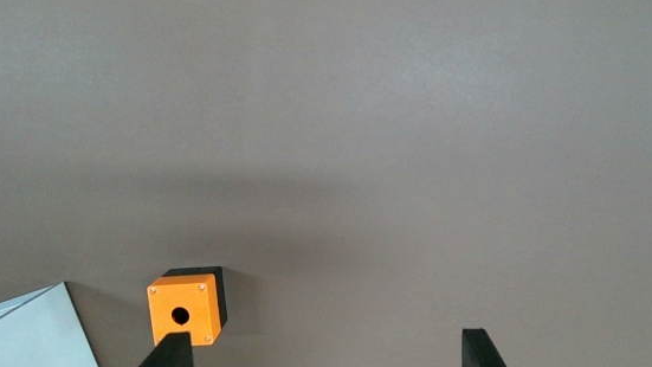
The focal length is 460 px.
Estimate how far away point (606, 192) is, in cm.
58.5
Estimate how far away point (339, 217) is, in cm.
59.1
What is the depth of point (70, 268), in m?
0.60
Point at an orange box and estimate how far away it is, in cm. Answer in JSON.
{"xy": [185, 298], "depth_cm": 54.1}
